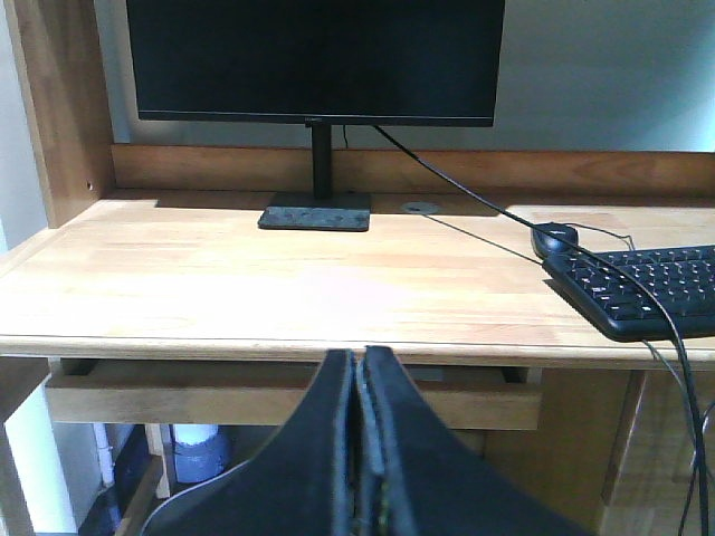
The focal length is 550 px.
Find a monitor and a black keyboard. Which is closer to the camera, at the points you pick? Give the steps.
Monitor: pixel (314, 57), depth ≈ 80.6 cm
Black keyboard: pixel (648, 285), depth ≈ 62.6 cm
Compare the depths: 62.6 < 80.6
Answer: black keyboard
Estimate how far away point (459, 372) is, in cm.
60.6
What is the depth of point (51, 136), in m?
0.814
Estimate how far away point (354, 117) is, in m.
0.840
